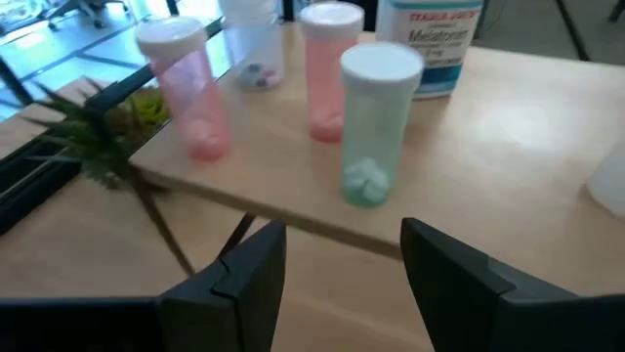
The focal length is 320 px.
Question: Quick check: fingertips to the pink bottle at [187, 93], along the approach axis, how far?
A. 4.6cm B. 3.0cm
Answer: A. 4.6cm

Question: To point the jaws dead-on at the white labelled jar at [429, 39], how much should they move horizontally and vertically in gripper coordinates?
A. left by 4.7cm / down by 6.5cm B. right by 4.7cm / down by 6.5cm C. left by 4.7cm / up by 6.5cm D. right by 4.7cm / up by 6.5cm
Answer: D. right by 4.7cm / up by 6.5cm

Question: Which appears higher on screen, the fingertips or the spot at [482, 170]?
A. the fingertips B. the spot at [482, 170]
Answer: B. the spot at [482, 170]

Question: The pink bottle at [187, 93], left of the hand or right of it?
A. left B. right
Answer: A. left

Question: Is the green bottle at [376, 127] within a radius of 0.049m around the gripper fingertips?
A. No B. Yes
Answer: B. Yes

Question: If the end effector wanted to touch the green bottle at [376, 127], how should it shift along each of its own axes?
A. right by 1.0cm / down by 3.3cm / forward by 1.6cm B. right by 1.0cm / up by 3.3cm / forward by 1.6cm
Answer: B. right by 1.0cm / up by 3.3cm / forward by 1.6cm

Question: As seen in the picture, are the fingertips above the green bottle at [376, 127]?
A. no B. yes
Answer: A. no

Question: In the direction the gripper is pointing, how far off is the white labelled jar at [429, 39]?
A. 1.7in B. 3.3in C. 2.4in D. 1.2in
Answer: B. 3.3in

